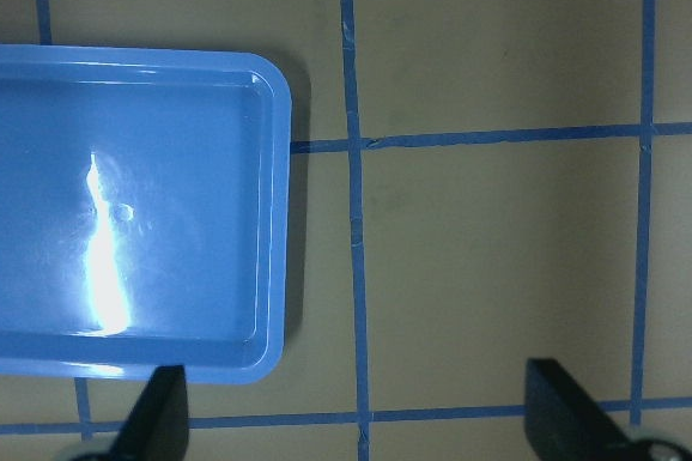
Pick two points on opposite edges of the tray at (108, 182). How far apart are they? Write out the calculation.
Actual span ~ 26.4 cm
Edge pixels: (98, 376), (109, 48)
Span in pixels = sqrt((109 - 98)**2 + (376 - 48)**2) = 328 px
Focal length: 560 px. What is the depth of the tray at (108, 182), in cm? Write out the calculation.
Depth = focal length * actual span / span in pixels = 560 * 26.4 / 328 = 45.1 cm
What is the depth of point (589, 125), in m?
0.452
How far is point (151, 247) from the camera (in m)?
0.471
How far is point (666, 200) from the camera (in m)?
0.459
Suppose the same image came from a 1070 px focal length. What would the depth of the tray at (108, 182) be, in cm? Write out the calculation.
Depth = focal length * actual span / span in pixels = 1070 * 26.4 / 328 = 86.1 cm
